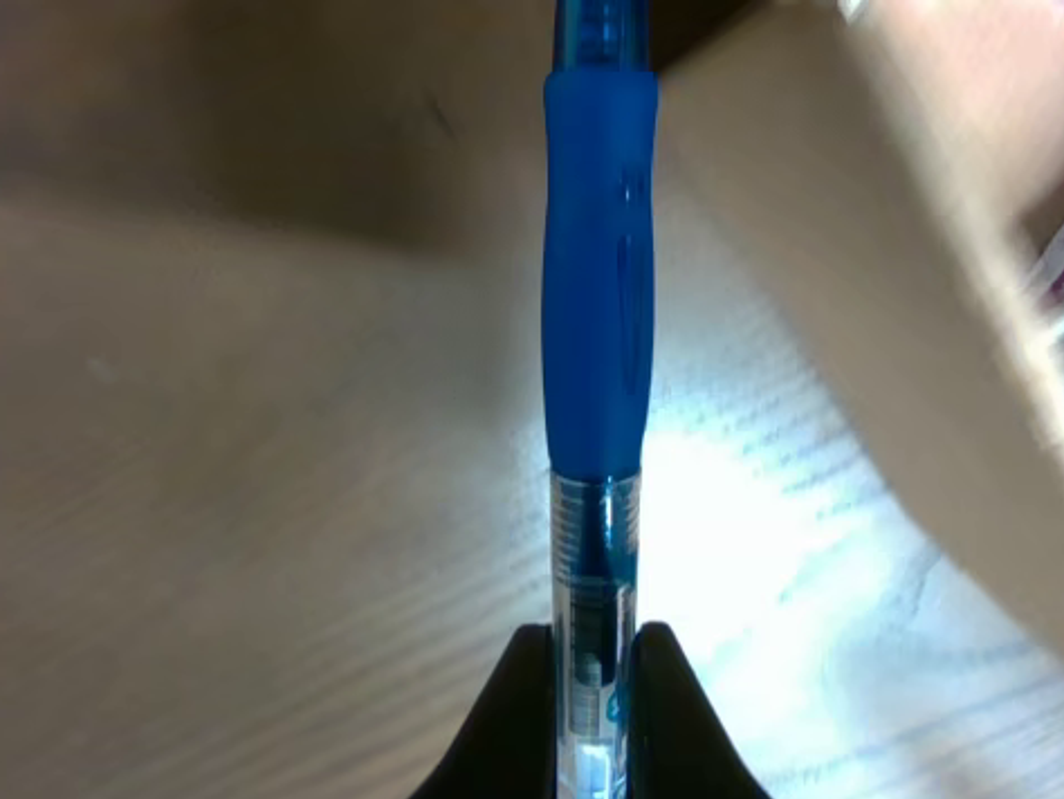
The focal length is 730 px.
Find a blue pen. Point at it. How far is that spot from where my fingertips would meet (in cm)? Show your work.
Where the fingertips would meet: at (578, 663), depth: about 9.5 cm
Blue pen: at (598, 283), depth: about 7.3 cm
Forward = object depth - fingertip depth = 7.3 - 9.5 = -2.2 cm
Right of the fingertips: about 0.2 cm
Down from the fingertips: about -4.6 cm
Distance = sqrt(forward^2 + right^2 + down^2) = sqrt((-2.2)^2 + 0.2^2 + (-4.6)^2) = 5.1 cm
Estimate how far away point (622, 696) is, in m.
0.090
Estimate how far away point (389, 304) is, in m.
0.166
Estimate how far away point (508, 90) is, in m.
0.154
